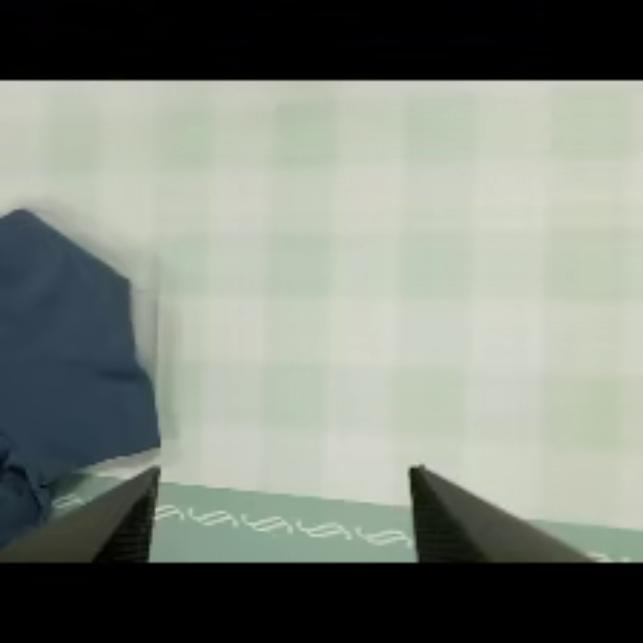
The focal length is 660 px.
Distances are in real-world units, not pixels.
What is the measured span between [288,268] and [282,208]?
3.6 centimetres

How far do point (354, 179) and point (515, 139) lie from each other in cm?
8.9

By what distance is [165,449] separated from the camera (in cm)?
41.7

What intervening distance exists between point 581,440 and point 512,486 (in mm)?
43

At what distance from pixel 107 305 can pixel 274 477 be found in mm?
149

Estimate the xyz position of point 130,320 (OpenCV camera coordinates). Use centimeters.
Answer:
(-9.4, -2.4, 41.6)

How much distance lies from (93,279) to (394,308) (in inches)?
7.42

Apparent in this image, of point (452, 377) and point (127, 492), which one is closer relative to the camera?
point (127, 492)

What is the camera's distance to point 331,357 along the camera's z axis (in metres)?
0.39

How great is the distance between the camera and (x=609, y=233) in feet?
1.13

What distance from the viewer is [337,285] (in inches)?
15.16

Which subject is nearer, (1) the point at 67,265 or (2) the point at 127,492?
(2) the point at 127,492

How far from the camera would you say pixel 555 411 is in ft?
1.15

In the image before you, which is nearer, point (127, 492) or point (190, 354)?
point (127, 492)

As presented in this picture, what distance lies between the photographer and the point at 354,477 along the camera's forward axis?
0.38 metres

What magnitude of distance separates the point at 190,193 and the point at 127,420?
14.8 centimetres

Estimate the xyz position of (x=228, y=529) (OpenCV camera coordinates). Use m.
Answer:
(-0.031, 0.106, 0.405)

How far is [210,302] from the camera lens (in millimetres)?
407

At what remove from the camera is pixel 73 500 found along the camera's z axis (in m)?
0.43

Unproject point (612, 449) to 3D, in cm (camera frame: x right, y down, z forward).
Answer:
(17.3, 4.7, 34.3)

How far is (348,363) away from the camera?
38.3cm
